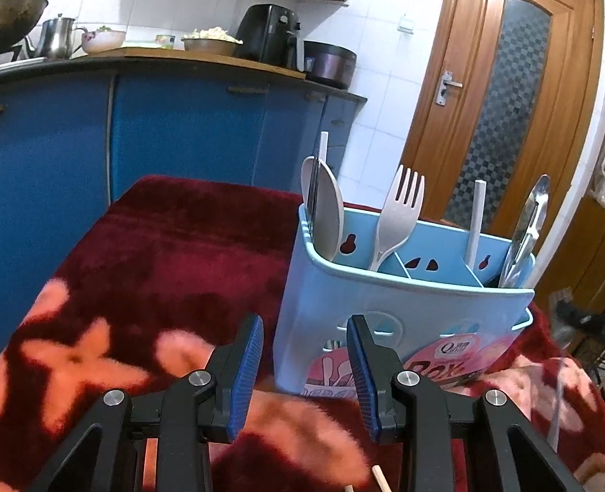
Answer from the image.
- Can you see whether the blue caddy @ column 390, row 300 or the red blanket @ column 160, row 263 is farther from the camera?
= red blanket
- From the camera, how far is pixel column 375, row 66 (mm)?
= 1253
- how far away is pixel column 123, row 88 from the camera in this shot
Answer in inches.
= 15.5
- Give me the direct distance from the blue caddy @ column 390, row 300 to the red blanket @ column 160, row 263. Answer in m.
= 0.207
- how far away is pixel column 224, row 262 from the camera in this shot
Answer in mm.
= 270
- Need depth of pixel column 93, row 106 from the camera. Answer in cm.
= 36.1
